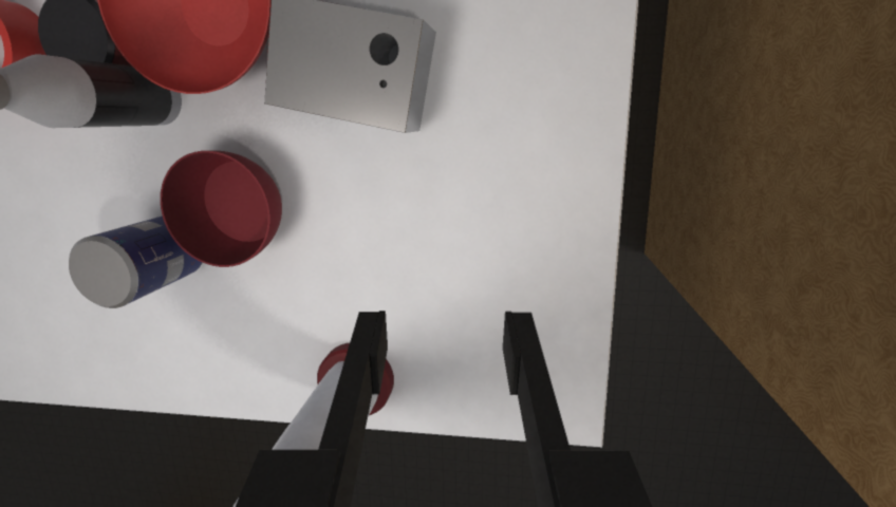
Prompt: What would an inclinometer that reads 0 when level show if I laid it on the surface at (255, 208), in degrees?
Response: 0

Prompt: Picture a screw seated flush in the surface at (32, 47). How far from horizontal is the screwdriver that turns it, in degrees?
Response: 0

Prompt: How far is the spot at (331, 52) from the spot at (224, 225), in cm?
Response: 24.3

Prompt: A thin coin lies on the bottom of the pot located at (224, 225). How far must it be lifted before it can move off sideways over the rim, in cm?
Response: 5.0

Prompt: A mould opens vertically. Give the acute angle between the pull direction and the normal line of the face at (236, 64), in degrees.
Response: 40

